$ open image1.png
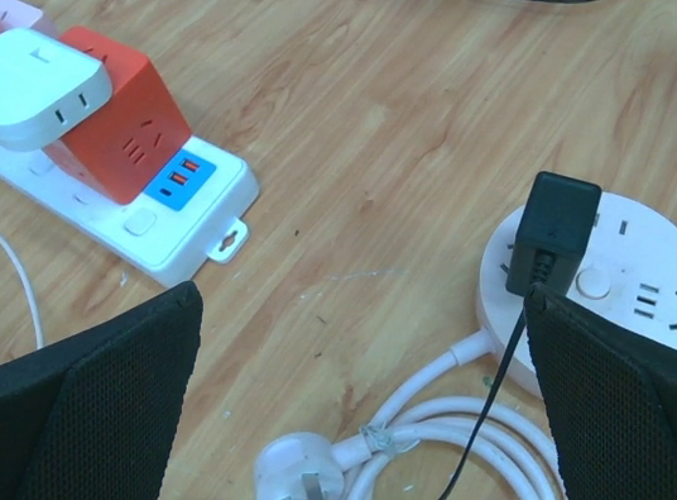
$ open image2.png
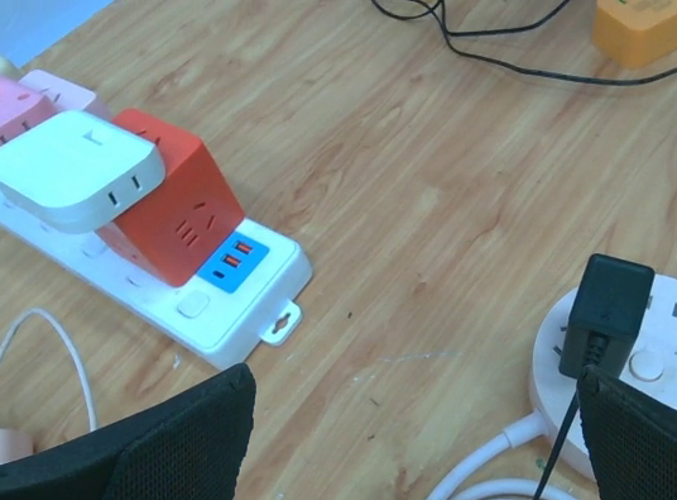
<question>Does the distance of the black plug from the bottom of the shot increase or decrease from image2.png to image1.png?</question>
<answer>Increase.</answer>
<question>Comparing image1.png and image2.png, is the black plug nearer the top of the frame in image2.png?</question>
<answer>No.</answer>
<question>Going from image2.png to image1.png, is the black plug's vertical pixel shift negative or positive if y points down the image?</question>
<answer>Negative.</answer>
